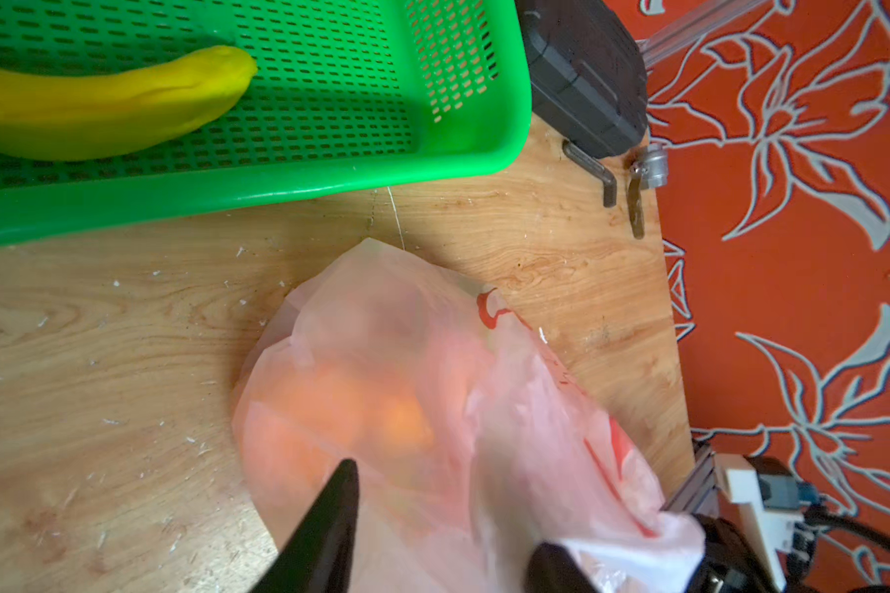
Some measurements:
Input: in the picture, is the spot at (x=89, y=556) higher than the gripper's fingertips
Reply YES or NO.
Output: NO
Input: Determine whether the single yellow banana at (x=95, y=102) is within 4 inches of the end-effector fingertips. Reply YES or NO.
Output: NO
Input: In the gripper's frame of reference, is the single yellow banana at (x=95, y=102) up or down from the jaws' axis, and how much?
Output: 3.5 inches up
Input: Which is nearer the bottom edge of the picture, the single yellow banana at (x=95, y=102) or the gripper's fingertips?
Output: the gripper's fingertips
